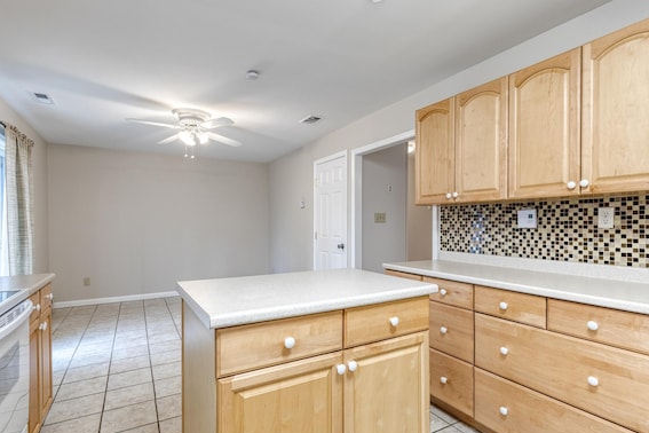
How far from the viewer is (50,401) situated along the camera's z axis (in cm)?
210

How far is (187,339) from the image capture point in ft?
4.52

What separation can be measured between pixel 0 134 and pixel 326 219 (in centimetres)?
354

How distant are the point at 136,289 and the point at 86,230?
45.5 inches

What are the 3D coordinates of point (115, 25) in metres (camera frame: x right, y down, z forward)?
(-1.26, -1.14, 1.97)

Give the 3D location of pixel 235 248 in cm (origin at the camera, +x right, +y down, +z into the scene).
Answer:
(-164, 58, 601)

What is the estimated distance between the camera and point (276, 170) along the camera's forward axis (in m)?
6.00

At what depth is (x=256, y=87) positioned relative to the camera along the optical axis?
9.60 feet

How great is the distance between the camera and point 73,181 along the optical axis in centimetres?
480

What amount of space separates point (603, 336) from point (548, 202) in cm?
100

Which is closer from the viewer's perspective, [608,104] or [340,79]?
[608,104]

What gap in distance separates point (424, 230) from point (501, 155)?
10.9 feet

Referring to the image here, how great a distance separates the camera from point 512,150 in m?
2.06

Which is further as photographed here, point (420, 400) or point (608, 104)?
point (608, 104)

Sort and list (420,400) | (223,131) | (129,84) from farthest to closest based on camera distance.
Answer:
(223,131)
(129,84)
(420,400)

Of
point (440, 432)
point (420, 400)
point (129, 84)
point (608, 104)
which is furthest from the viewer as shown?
point (129, 84)

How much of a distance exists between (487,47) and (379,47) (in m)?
0.73

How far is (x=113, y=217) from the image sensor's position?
505 centimetres

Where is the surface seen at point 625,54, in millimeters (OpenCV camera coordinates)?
(1358, -730, 1597)

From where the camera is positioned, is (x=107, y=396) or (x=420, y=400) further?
(x=107, y=396)

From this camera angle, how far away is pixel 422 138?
8.69ft

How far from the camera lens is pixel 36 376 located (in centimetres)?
175

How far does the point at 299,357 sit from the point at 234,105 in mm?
2835
